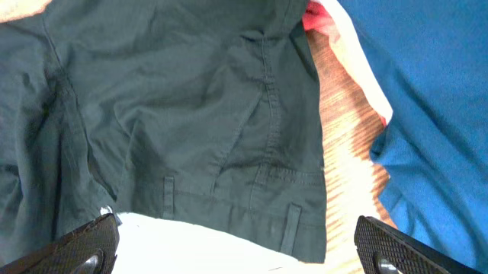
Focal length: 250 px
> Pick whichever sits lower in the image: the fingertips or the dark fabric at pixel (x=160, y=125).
The fingertips are lower in the image.
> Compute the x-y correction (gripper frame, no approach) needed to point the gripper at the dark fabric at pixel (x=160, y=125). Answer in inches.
The gripper should go 3.9 in to the left and 1.6 in down.
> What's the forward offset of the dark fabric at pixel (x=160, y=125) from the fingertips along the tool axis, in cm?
That'd be 20.5 cm.
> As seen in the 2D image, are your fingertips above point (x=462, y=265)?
Yes.
